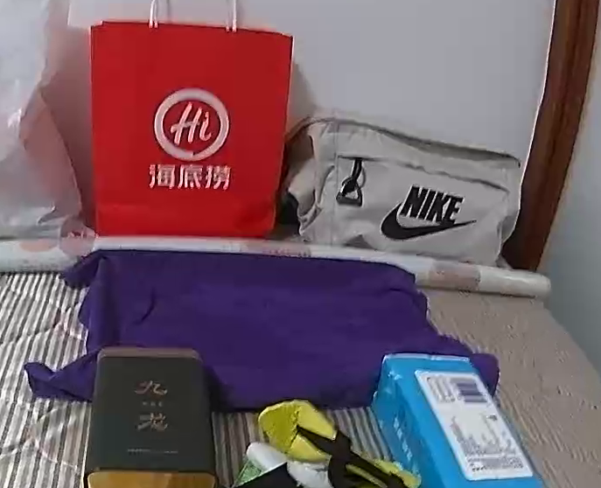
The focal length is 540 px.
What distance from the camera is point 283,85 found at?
620mm

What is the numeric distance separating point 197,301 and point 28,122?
10.44 inches

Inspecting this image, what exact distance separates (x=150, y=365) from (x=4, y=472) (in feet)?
0.44

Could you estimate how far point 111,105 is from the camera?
1.883 feet

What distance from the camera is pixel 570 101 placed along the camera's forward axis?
2.705 ft

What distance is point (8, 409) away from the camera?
366 mm

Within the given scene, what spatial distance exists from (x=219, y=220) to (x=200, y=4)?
0.29m

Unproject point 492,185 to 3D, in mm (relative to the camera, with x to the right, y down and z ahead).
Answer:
(276, -93, 737)

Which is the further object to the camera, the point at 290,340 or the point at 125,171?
the point at 125,171

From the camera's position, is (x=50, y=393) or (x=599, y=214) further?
(x=599, y=214)

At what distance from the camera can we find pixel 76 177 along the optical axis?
64.1 centimetres

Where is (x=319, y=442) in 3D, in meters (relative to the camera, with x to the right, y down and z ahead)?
(0.014, 0.111, 0.292)

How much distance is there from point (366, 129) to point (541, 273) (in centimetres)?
46.4

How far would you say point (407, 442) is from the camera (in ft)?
1.26

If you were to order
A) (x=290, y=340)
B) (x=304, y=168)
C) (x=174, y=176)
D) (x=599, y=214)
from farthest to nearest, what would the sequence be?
(x=599, y=214) > (x=304, y=168) > (x=174, y=176) > (x=290, y=340)

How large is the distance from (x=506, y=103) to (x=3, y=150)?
2.496ft

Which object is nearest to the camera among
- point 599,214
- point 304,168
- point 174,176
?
point 174,176

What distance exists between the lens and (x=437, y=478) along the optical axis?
1.083 feet

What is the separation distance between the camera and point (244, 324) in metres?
0.53

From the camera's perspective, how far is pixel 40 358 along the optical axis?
0.43 m

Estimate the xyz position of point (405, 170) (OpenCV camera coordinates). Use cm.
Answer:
(13.9, -9.9, 69.3)

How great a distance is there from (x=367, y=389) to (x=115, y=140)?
15.45 inches

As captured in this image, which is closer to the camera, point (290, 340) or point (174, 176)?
point (290, 340)
